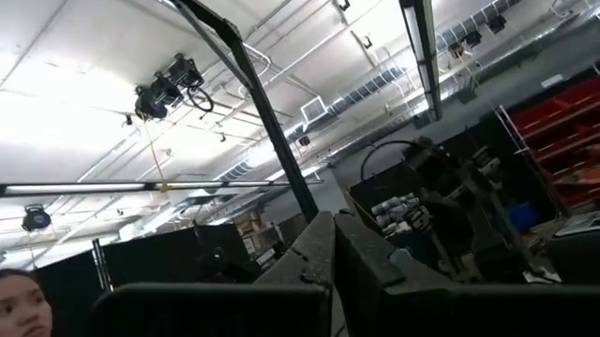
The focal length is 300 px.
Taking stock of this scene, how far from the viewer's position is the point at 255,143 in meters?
4.383

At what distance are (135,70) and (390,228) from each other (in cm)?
267.6

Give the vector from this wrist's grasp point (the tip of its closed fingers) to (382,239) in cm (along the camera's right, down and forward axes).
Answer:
(1.1, 0.0, -3.0)

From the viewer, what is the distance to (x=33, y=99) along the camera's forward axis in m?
2.430

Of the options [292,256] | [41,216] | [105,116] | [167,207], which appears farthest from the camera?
[167,207]

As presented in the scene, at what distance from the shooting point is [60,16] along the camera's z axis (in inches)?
78.23

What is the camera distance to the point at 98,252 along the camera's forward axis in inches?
90.05

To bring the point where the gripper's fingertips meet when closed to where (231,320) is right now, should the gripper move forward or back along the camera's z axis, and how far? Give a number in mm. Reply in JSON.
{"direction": "back", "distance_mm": 75}

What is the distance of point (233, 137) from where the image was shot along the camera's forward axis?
4.081 m

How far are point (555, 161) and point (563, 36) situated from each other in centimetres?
186.7

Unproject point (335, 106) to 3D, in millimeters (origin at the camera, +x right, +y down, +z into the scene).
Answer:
(439, -837, 3939)

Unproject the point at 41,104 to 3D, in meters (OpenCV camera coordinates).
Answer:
(-2.176, -0.553, 2.494)

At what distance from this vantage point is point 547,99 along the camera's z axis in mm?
3434

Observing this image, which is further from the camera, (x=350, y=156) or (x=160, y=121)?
(x=350, y=156)

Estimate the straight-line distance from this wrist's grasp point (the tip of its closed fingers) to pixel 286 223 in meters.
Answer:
4.935

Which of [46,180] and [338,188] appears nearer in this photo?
[46,180]

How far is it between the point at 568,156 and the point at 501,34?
6.027 feet

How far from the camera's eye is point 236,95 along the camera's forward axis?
339.6 centimetres

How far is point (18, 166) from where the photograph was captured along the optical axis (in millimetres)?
2986

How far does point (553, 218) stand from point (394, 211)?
6.036 feet

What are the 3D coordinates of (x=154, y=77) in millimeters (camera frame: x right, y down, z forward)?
(-1343, -850, 2731)

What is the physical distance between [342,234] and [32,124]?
3.519 metres

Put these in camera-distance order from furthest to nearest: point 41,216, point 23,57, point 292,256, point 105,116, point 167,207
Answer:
point 167,207
point 41,216
point 105,116
point 23,57
point 292,256

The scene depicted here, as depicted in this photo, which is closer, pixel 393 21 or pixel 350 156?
pixel 393 21

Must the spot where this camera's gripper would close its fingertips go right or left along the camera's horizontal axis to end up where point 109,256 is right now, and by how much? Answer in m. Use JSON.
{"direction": "left", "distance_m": 1.495}

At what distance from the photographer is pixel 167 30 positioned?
2.393m

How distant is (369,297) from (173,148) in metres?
4.011
